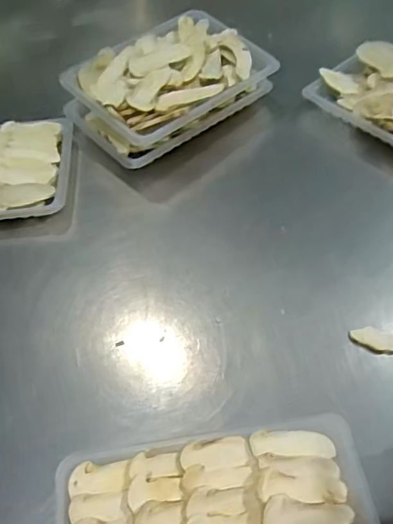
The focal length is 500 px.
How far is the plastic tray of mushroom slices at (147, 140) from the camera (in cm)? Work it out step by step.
Endpoints: (59, 82), (278, 63)
Physical size ≈ 24.3 cm
Size in the image = √((278 − 59)² + (82 − 63)²) = 220 px
Distance from the camera = focal length × physical size ÷ size in the image = 500 × 24.3 ÷ 220 = 55.2 cm
